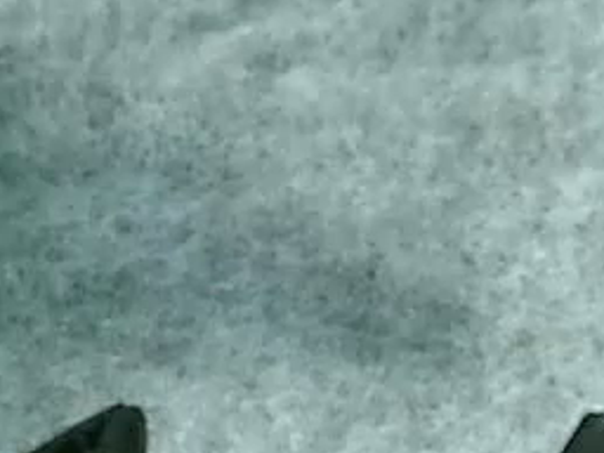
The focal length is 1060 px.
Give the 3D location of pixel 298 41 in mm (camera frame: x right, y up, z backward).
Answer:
(0, 22, -127)

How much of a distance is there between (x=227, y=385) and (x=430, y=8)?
53 mm

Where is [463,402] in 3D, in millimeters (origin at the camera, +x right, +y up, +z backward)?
(21, -23, -139)

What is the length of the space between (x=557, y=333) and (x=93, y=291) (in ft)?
0.194

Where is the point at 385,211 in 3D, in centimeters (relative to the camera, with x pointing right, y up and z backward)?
(1.0, 0.2, -13.2)

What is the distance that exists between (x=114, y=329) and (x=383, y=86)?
0.148ft

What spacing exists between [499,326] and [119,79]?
5.7 centimetres

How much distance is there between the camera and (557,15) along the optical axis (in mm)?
128

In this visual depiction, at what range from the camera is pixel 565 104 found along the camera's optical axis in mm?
130

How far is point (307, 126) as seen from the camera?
0.423 feet

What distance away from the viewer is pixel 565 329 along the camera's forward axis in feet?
0.451

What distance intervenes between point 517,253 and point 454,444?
27 mm

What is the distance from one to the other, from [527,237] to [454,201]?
0.010m

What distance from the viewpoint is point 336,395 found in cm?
13.7

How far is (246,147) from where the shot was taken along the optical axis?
0.424 ft

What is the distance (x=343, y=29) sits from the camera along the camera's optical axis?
0.415 ft

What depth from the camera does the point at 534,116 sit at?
13.0 centimetres

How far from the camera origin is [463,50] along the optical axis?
12.8 centimetres
